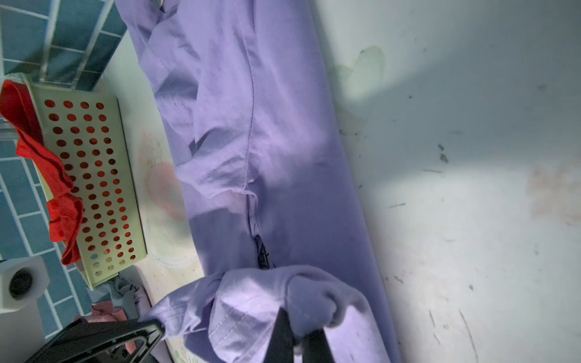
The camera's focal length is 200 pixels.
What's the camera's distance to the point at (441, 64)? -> Approximately 3.7 inches.
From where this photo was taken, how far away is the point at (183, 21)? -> 6.1 inches.
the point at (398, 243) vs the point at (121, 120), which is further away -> The point at (121, 120) is more distant.
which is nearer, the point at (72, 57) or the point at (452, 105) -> The point at (452, 105) is closest.
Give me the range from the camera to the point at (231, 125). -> That's 5.9 inches.
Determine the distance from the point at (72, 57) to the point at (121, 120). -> ~4.8 inches
